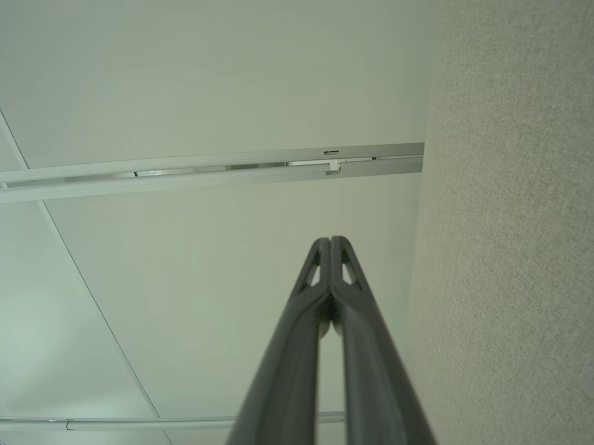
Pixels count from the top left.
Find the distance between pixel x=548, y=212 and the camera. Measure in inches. I'd say 6.1 in.
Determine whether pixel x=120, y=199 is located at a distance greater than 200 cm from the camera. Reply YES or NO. NO.
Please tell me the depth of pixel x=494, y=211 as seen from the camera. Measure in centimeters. Its depth is about 20.5 cm.
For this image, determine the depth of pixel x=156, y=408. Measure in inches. Estimated at 41.4 in.
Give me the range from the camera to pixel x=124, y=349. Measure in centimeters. I'd say 92.8 cm.
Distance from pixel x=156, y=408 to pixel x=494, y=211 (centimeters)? The distance is about 122.5 cm.
